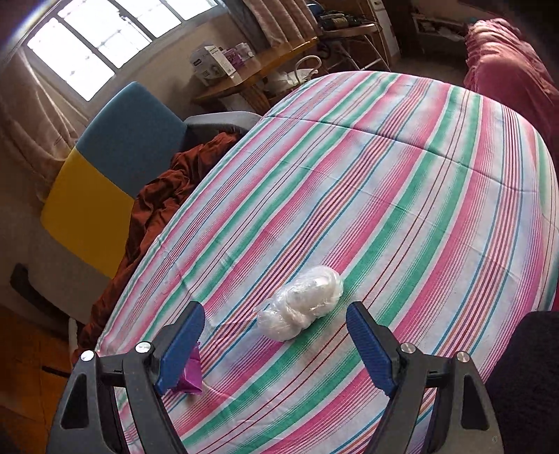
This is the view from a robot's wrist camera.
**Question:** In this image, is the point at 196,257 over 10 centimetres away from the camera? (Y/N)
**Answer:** Y

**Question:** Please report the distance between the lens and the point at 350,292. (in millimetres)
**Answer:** roughly 174 millimetres

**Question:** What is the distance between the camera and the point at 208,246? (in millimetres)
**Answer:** roughly 295 millimetres

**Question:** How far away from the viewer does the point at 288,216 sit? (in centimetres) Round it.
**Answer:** roughly 25 centimetres

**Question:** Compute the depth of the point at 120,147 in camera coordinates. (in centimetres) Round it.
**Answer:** roughly 62 centimetres

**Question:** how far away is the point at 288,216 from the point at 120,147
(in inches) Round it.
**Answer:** roughly 32 inches

